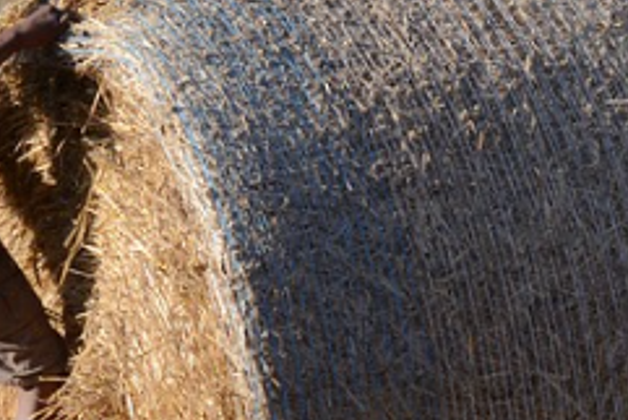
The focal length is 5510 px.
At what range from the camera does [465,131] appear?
11.3m

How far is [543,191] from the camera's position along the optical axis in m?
11.3

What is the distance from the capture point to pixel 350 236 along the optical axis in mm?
10937

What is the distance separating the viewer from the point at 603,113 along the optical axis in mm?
11568

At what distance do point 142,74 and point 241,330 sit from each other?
2.63ft

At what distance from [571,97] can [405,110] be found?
1.54ft

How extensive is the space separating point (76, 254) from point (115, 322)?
44cm

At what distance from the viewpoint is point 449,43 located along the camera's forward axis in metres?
11.6

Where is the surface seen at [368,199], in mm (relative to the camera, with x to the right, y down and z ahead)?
(109, -21, 11008)

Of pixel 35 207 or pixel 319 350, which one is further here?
pixel 35 207

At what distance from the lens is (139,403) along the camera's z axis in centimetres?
1187

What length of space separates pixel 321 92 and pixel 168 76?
325 millimetres

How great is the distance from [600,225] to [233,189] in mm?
817

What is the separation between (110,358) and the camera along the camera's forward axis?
39.8 ft

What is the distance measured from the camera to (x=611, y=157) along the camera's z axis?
11.5 m

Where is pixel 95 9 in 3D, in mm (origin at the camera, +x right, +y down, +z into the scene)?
(-473, -434, 11911)

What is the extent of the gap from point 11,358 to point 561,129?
1671 mm

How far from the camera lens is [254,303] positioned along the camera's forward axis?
1083 cm

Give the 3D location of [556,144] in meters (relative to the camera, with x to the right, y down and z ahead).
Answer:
(0.50, -0.14, 11.43)
